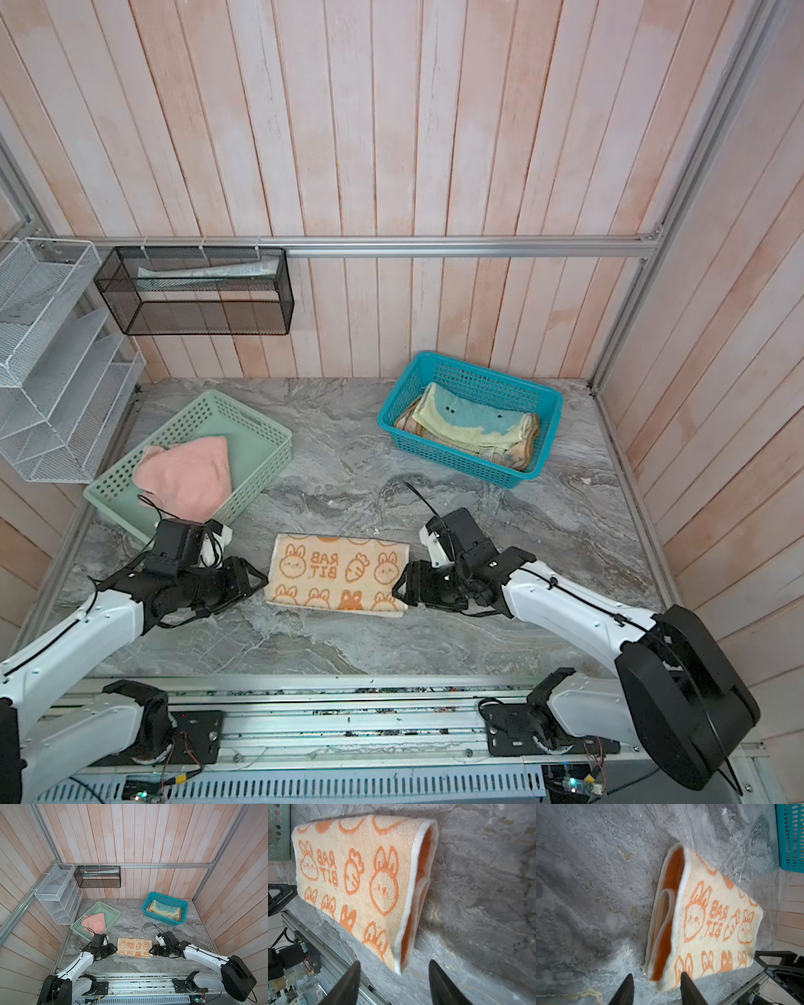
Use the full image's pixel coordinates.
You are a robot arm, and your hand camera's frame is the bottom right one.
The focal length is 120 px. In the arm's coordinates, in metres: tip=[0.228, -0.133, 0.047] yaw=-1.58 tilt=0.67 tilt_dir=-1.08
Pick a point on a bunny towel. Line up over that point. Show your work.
Bunny towel: at (710, 922)
Where the gripper would land: (635, 959)
Offset right in the image ≈ 0.100 m
Offset up in the image ≈ 0.027 m
Image right, in the arm's axes = (cos(yaw), sin(yaw)) = (cos(-1.58), sin(-1.58)) = (-0.009, -1.000)
Image up, in the arm's axes = (-sin(yaw), cos(yaw)) = (1.000, -0.009)
Move = offset right × image right + offset up × image up = 0.100 × (-0.009, -1.000) + 0.027 × (1.000, -0.009) = (0.026, -0.100) m
Goal = tip + move = (0.228, -0.133) + (0.026, -0.100) = (0.254, -0.233) m
Length of the move = √(0.026² + (-0.100)²) = 0.103 m
Lined up before moving (within 0.02 m)? 0.103 ≥ 0.02, so no
